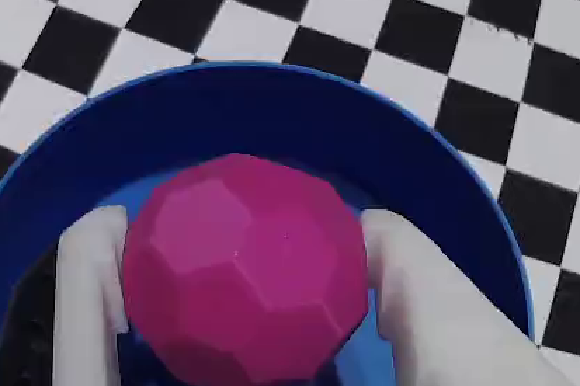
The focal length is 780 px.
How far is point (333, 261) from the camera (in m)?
0.103
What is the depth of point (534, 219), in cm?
17.4
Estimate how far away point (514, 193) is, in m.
0.177
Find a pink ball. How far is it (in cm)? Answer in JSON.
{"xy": [245, 271], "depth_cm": 9.8}
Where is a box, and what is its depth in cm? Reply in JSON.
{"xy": [205, 103], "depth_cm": 15.3}
